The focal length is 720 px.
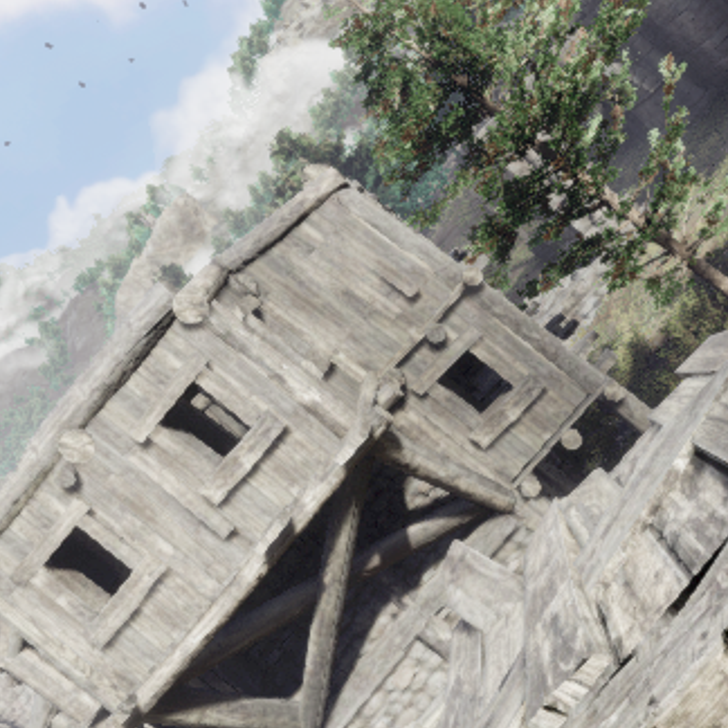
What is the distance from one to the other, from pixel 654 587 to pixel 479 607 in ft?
8.23

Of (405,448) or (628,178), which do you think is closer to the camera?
(405,448)

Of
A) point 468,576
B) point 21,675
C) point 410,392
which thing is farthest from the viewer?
point 21,675

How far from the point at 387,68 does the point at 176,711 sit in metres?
11.0

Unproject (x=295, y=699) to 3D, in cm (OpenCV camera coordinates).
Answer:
(-99, 523, 1220)

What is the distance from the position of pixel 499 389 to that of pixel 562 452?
3634 millimetres

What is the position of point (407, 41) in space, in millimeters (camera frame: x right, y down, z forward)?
(834, -6042, 12876)

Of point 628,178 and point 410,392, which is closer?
point 410,392

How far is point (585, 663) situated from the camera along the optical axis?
130 inches

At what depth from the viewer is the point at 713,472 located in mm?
3727

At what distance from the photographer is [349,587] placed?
35.6 ft

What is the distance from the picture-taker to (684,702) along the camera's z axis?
2904mm

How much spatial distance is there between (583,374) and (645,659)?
832 centimetres

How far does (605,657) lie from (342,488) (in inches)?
254

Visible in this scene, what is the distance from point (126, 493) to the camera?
9.64 m

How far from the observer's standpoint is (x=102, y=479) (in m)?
9.68

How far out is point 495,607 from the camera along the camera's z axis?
5.57m

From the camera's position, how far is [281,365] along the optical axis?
9.19 metres

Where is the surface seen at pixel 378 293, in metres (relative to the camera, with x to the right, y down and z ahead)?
(0.27, -1.14, 11.17)

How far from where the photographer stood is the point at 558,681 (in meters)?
3.37

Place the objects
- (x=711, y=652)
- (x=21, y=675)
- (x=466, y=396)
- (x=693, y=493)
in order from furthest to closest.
1. (x=466, y=396)
2. (x=21, y=675)
3. (x=693, y=493)
4. (x=711, y=652)

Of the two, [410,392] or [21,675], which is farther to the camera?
[21,675]

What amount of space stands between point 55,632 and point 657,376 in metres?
12.3
